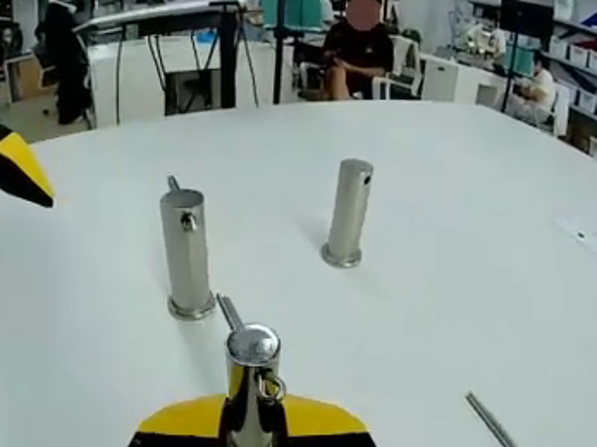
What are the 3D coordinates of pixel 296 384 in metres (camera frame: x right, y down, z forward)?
(0.001, 0.071, 0.150)

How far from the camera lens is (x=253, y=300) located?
193 millimetres

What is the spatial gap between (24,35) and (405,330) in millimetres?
5829

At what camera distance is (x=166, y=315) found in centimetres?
17.5

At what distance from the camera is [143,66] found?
165.2 cm

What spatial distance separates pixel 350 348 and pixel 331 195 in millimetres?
166

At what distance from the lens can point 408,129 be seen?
0.54 metres

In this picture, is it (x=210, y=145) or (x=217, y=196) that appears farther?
(x=210, y=145)

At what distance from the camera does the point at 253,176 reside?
13.17 inches

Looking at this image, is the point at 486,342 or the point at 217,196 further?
the point at 217,196

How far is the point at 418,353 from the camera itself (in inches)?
6.72

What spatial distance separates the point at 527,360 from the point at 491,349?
0.03 metres

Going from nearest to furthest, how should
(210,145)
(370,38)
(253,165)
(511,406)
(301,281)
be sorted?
(511,406)
(301,281)
(253,165)
(210,145)
(370,38)

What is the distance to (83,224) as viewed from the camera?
0.24 metres

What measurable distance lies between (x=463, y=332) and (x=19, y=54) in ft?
18.95

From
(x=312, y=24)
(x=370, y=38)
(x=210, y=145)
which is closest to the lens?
(x=210, y=145)

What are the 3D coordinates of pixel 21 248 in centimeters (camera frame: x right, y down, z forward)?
(-19.6, 1.7, 20.5)

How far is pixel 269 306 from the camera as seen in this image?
0.19 metres

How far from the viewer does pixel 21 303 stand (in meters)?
0.16

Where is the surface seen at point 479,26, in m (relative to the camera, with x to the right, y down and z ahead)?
(2.528, -2.587, 3.928)

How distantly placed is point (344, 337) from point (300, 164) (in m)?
0.23

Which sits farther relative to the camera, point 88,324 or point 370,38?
point 370,38

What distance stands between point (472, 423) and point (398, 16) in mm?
6269
